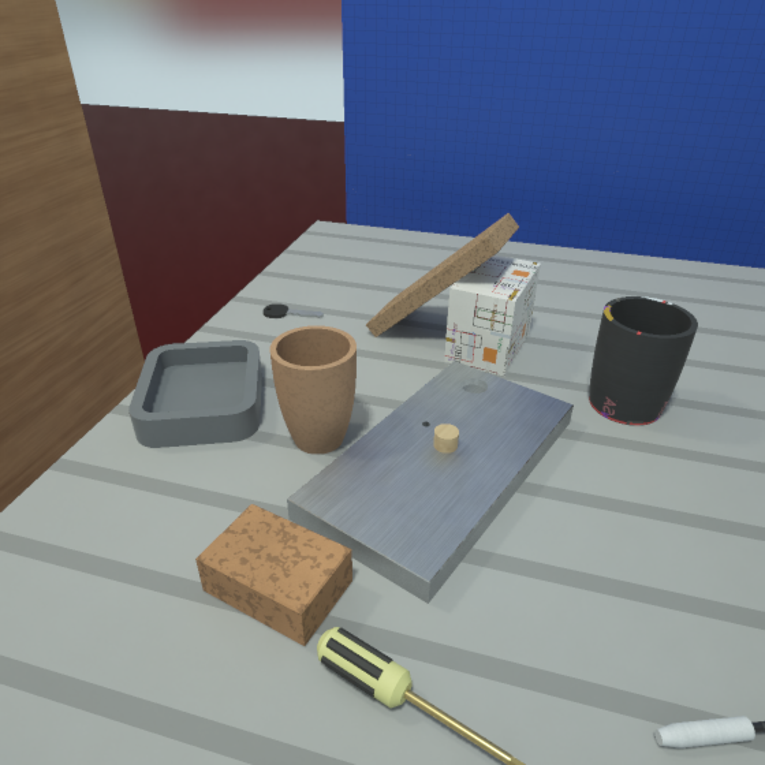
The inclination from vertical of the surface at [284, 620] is 0 deg.
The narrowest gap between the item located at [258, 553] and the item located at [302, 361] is 60mm.
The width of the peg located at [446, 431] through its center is 14mm.
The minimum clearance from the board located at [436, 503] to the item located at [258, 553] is 11mm.
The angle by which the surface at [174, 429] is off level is 90 deg.
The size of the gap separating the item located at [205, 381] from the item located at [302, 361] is 19mm.
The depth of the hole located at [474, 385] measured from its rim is 5mm.
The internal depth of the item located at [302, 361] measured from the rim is 63mm.
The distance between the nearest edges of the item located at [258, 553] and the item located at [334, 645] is 8mm.
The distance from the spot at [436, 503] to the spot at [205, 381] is 189mm.
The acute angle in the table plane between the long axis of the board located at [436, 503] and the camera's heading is 36 deg.
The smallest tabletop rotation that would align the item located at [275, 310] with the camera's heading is 81 deg.
